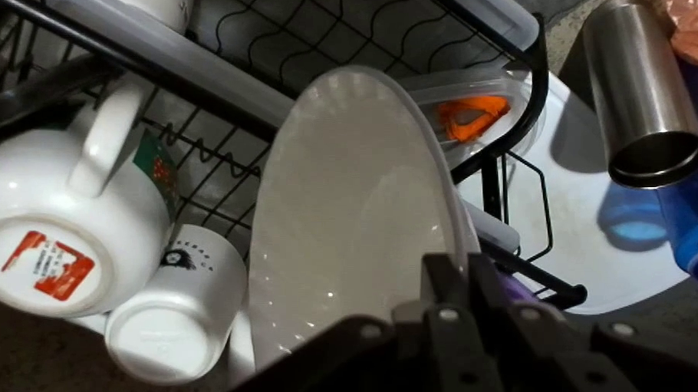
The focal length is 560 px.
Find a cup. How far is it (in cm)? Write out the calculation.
Position in the image: (59, 211)
Edges: (27, 131), (112, 308)
Apparent size = sqrt((112 - 27)**2 + (308 - 131)**2) = 196 px
True size ~ 11.0 cm
Depth = focal length * true size / apparent size = 560 * 11.0 / 196 = 31.4 cm
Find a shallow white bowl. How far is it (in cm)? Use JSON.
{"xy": [359, 209], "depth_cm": 23.1}
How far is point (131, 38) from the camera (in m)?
0.31
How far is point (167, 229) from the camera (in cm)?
35.9
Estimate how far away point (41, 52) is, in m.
0.32
